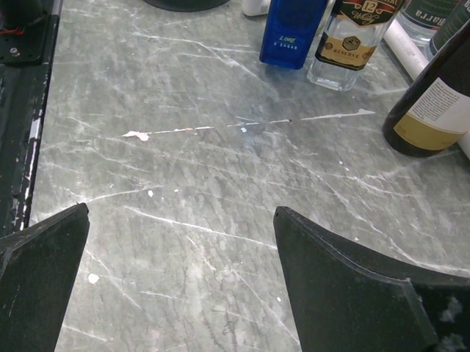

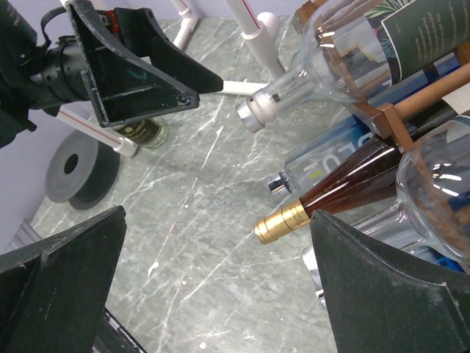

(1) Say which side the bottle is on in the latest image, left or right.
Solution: Right
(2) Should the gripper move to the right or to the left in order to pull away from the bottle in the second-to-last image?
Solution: Left
